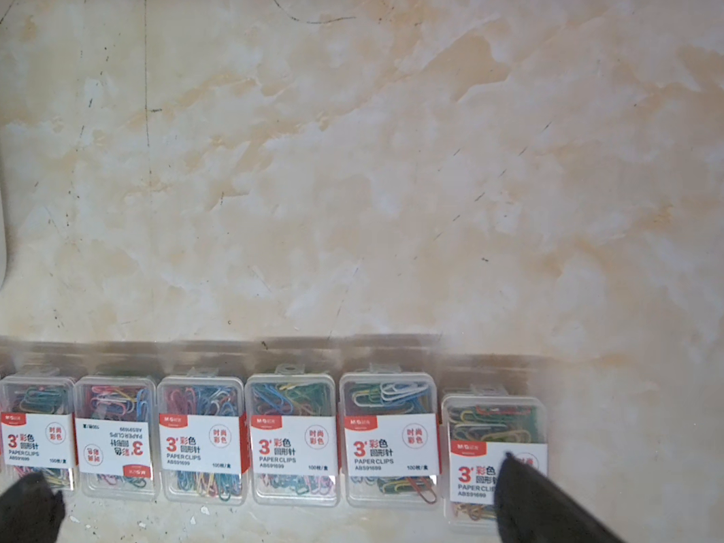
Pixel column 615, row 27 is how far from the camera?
~255 mm
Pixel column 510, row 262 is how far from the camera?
~274 mm
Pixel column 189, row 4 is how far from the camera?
~244 mm
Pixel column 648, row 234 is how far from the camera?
~273 mm
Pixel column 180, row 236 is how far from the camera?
~266 mm
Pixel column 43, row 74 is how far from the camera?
~246 mm
